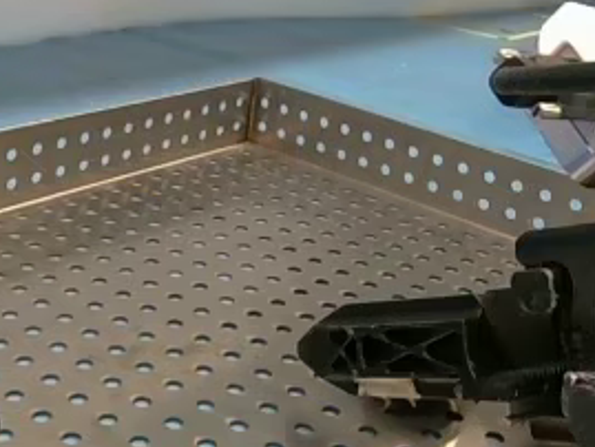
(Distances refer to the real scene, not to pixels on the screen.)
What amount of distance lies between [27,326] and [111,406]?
0.183 feet

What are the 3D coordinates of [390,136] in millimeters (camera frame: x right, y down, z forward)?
(48, -45, 473)

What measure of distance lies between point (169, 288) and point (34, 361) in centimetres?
7.2

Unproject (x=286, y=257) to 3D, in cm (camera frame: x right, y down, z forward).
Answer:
(-0.5, 1.6, 38.6)

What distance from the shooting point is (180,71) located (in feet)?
2.05

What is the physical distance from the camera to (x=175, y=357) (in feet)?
0.98

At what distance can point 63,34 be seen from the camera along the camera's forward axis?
2.243ft

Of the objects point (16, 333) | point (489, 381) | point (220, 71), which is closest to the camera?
point (489, 381)

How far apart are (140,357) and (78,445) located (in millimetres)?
51

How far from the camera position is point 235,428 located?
0.892 feet

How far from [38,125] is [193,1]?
1.295 feet

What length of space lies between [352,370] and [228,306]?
7.3 centimetres

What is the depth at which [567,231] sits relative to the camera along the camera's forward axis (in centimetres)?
24.5

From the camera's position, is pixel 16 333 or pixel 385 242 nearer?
pixel 16 333

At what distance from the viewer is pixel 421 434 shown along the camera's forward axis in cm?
28.0

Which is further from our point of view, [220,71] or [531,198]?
[220,71]

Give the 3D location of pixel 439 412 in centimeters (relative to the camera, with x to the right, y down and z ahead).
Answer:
(4.7, 6.4, 29.3)

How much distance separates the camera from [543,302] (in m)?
0.23

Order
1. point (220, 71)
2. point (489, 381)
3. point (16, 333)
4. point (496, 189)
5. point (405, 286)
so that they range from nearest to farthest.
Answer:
1. point (489, 381)
2. point (16, 333)
3. point (405, 286)
4. point (496, 189)
5. point (220, 71)

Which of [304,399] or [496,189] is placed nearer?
[304,399]

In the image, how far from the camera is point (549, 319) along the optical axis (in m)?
0.24

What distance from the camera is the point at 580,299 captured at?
0.753 feet

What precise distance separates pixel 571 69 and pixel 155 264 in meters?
0.20
